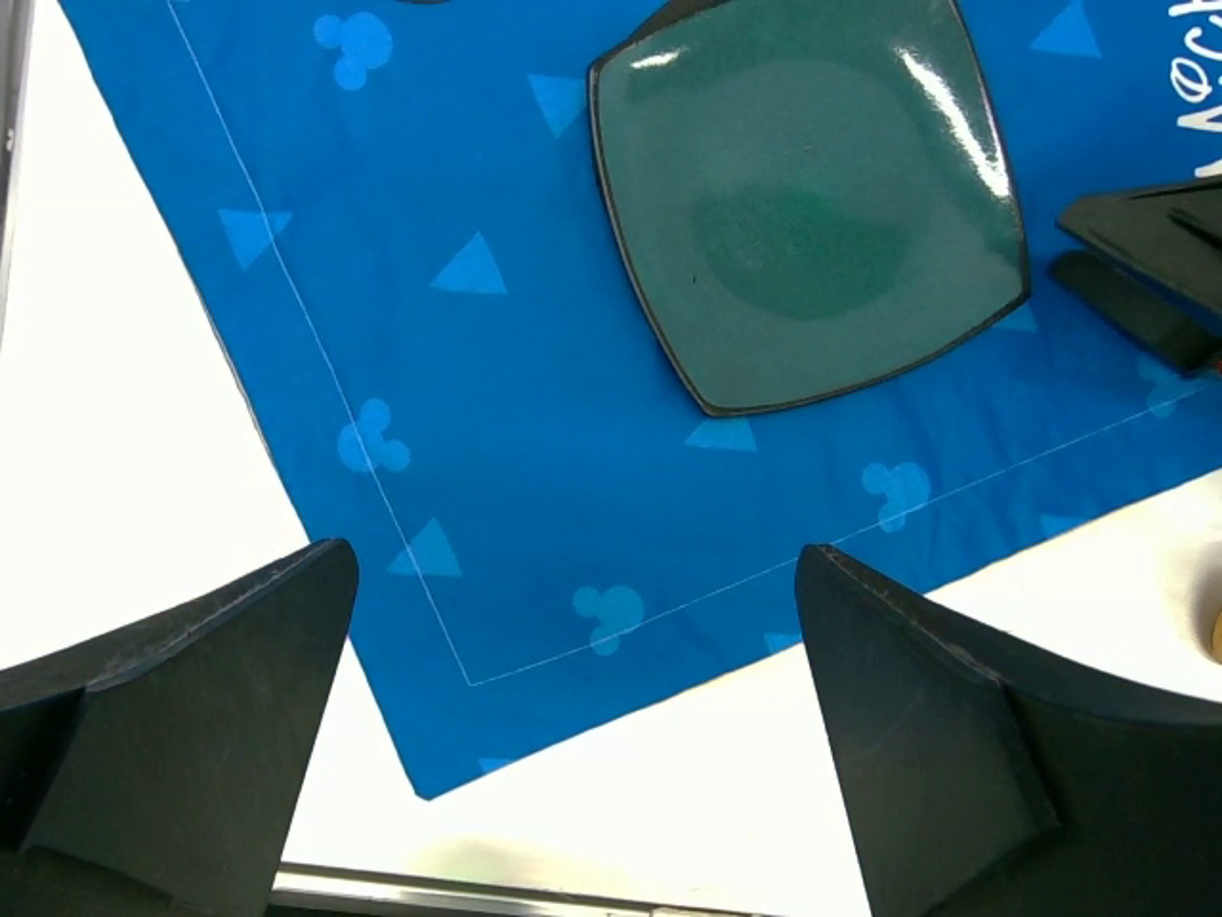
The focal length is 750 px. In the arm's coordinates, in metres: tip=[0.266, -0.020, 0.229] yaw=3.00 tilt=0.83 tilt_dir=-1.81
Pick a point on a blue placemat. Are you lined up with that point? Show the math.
Blue placemat: at (367, 170)
Going straight down, the gripper lands at: (549, 483)
Gap right in the image ≈ -0.083 m
Gap up in the image ≈ 0.144 m
Image right, in the arm's axes = (cos(yaw), sin(yaw)) = (cos(3.00), sin(3.00)) = (-0.990, 0.141)
Image up, in the arm's axes = (-sin(yaw), cos(yaw)) = (-0.141, -0.990)
Move = gap right * image right + gap up * image up = -0.083 * (-0.990, 0.141) + 0.144 * (-0.141, -0.990) = (0.062, -0.154) m
New position = tip + move = (0.266, -0.020) + (0.062, -0.154) = (0.328, -0.174) m
Distance to move = sqrt(0.062^2 + (-0.154)^2) = 0.166 m
Lined up (within 0.02 m)? 0.166 >= 0.02, so no
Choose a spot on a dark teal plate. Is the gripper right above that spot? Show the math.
Dark teal plate: at (804, 172)
Going straight down, the gripper lands at: (549, 483)
Gap right in the image ≈ 0.118 m
Gap up in the image ≈ 0.144 m
Image right, in the arm's axes = (cos(yaw), sin(yaw)) = (cos(3.00), sin(3.00)) = (-0.990, 0.141)
Image up, in the arm's axes = (-sin(yaw), cos(yaw)) = (-0.141, -0.990)
Move = gap right * image right + gap up * image up = 0.118 * (-0.990, 0.141) + 0.144 * (-0.141, -0.990) = (-0.137, -0.126) m
New position = tip + move = (0.266, -0.020) + (-0.137, -0.126) = (0.129, -0.146) m
Distance to move = sqrt((-0.137)^2 + (-0.126)^2) = 0.186 m
Lined up (within 0.02 m)? 0.186 >= 0.02, so no
